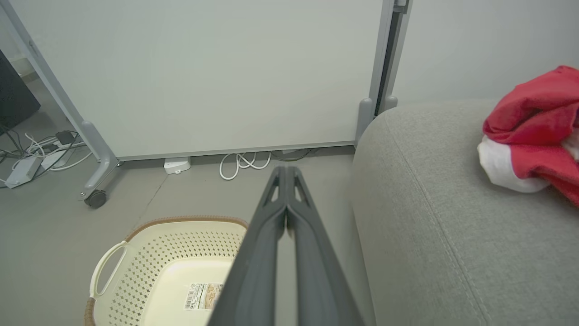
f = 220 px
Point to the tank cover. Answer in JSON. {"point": null}
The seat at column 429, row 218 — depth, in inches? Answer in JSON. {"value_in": 9.9}
